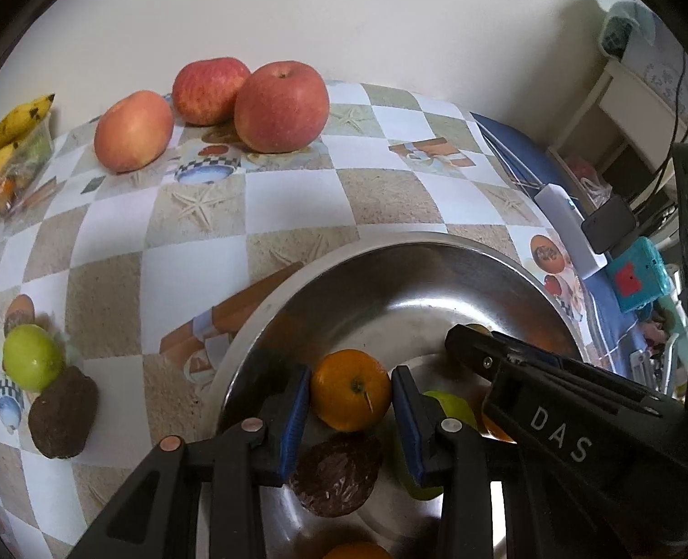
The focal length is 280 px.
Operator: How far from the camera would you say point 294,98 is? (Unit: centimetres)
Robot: 15.9 centimetres
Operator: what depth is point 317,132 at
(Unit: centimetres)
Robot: 18.9 centimetres
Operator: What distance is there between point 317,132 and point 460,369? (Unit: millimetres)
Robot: 189 millimetres
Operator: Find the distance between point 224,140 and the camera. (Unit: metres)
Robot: 0.202 metres
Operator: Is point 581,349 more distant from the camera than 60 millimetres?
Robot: yep
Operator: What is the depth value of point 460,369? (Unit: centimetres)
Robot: 14.3 centimetres
